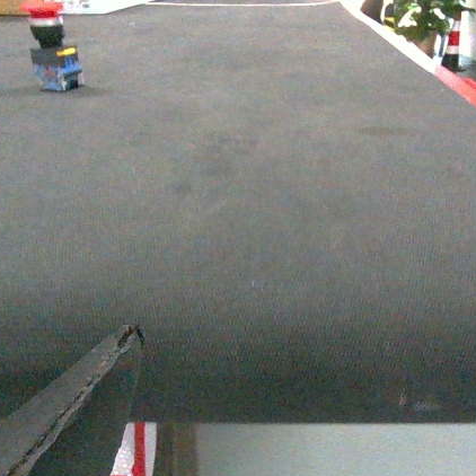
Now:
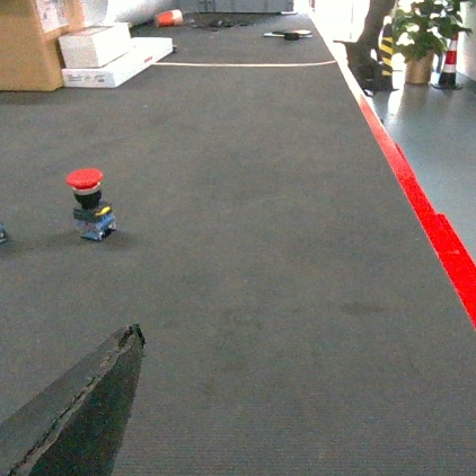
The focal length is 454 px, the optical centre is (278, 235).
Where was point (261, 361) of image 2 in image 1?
[253, 166]
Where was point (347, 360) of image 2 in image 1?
[367, 167]
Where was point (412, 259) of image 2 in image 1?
[438, 106]
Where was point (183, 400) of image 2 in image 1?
[147, 195]
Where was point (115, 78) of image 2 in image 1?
[102, 6]
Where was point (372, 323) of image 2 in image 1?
[396, 142]
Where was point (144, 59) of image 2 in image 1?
out of view
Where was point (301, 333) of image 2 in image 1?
[306, 148]
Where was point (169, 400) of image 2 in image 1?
[128, 195]
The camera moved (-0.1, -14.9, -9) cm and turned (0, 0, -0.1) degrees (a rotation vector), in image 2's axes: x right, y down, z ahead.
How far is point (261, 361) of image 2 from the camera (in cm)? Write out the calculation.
Same point in image 1: (253, 166)
Lens distortion: small
Without the rotation = (253, 166) rotated by (0, 0, 0.1) degrees = (253, 166)
Shift in y = 166 − 361 = -195 px
Pixels from centre = 166 − 235 = -69 px
Depth = (focal length × move down − pixels from centre × move ahead) ÷ shift = (454 × (-14.9) − (-69) × (-9)) ÷ (-195) = (-6764.6 − 621) ÷ (-195) = -7385.6 ÷ (-195) = 37.9 cm
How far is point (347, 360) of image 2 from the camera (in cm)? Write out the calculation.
Same point in image 1: (367, 167)
Lens distortion: small
Without the rotation = (367, 167) rotated by (0, 0, 0.1) degrees = (367, 167)
Shift in y = 167 − 360 = -193 px
Pixels from centre = 167 − 235 = -68 px
Depth = (focal length × move down − pixels from centre × move ahead) ÷ shift = (454 × (-14.9) − (-68) × (-9)) ÷ (-193) = (-6764.6 − 612) ÷ (-193) = -7376.6 ÷ (-193) = 38.2 cm
